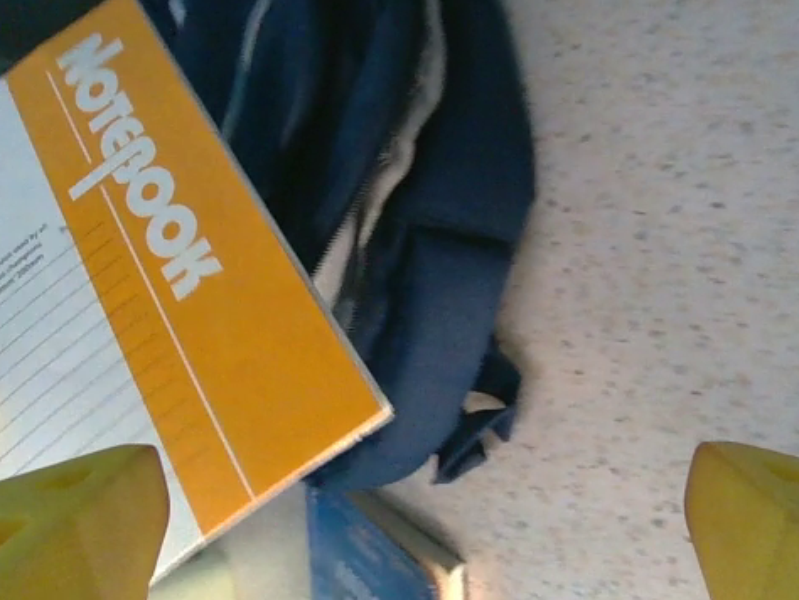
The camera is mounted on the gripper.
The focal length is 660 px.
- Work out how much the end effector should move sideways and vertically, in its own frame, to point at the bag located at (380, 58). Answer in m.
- 0.014m left; 0.026m up
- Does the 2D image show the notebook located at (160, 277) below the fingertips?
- no
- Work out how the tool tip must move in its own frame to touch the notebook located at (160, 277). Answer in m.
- 0.082m left; 0.032m down; 0.111m forward
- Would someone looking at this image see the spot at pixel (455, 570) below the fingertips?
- yes
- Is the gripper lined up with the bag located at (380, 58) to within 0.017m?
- no
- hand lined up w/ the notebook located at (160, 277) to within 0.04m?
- no
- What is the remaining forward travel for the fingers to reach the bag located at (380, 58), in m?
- 0.162m
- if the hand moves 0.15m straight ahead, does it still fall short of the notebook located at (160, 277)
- no
